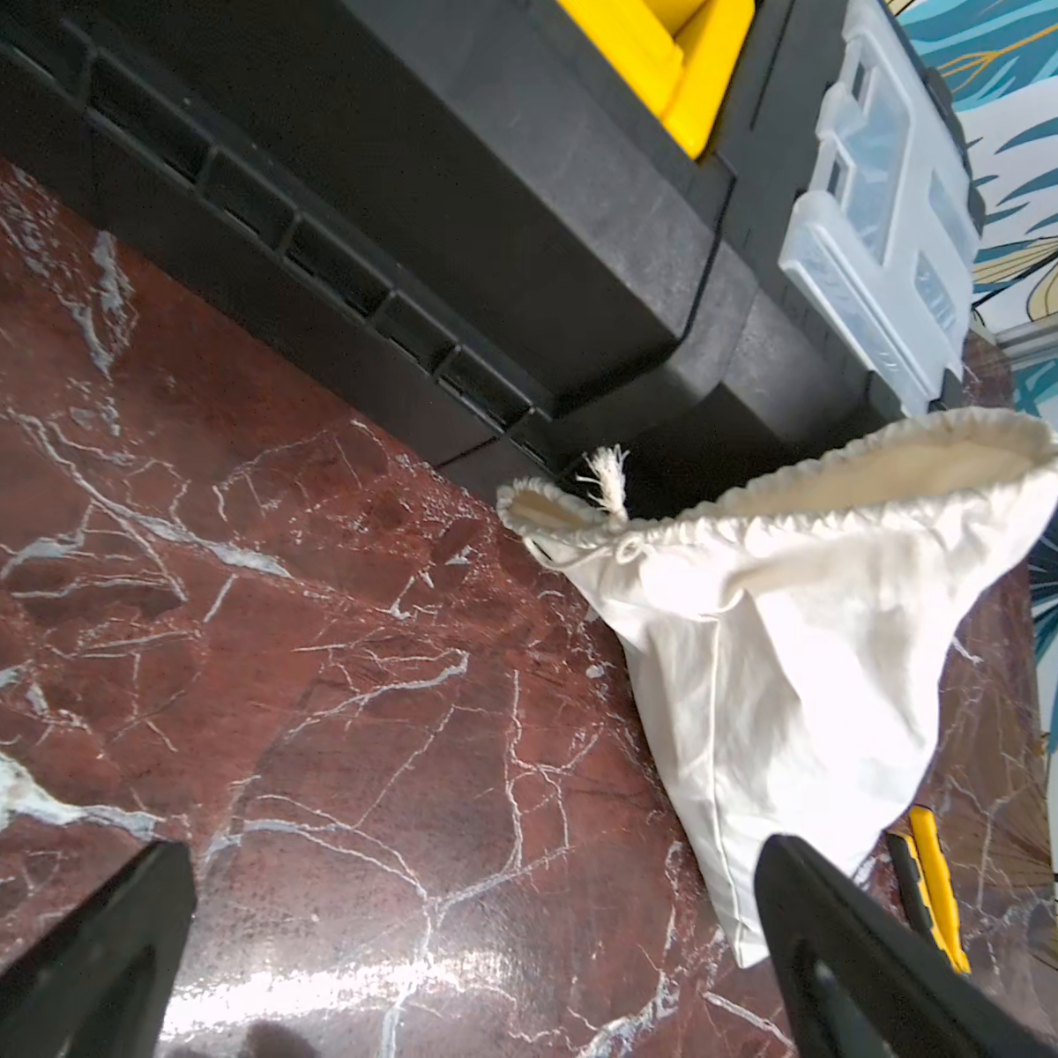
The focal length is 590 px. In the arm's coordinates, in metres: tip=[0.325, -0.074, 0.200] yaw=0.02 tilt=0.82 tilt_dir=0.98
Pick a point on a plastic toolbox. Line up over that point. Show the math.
Plastic toolbox: at (406, 178)
Where the gripper would land: (243, 726)
Offset right in the picture ≈ 0.004 m
Offset up in the picture ≈ 0.142 m
Picture right, in the arm's axes = (cos(yaw), sin(yaw)) = (cos(0.02), sin(0.02)) = (1.000, 0.020)
Picture up, in the arm's axes = (-sin(yaw), cos(yaw)) = (-0.020, 1.000)
Move = offset right × picture right + offset up × picture up = 0.004 × (1.000, 0.020) + 0.142 × (-0.020, 1.000) = (0.001, 0.142) m
New position = tip + move = (0.325, -0.074) + (0.001, 0.142) = (0.326, 0.068) m
Distance to move = √(0.001² + 0.142²) = 0.142 m
Lined up already (within 0.02 m)? 0.142 ≥ 0.02, so no
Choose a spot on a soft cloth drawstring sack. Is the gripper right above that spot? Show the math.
Soft cloth drawstring sack: at (782, 604)
Where the gripper would land: (243, 726)
Offset right in the picture ≈ 0.140 m
Offset up in the picture ≈ 0.042 m
Picture right, in the arm's axes = (cos(yaw), sin(yaw)) = (cos(0.02), sin(0.02)) = (1.000, 0.020)
Picture up, in the arm's axes = (-sin(yaw), cos(yaw)) = (-0.020, 1.000)
Move = offset right × picture right + offset up × picture up = 0.140 × (1.000, 0.020) + 0.042 × (-0.020, 1.000) = (0.139, 0.045) m
New position = tip + move = (0.325, -0.074) + (0.139, 0.045) = (0.464, -0.029) m
Distance to move = √(0.139² + 0.045²) = 0.146 m
Lined up (within 0.02 m)? 0.146 ≥ 0.02, so no
